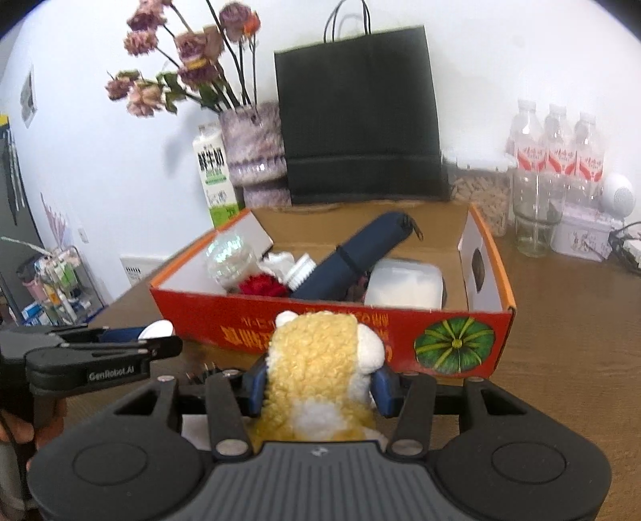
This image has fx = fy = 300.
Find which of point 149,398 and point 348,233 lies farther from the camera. point 348,233
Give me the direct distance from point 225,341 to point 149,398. 209 millimetres
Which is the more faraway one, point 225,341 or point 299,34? point 299,34
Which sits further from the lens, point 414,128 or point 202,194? point 202,194
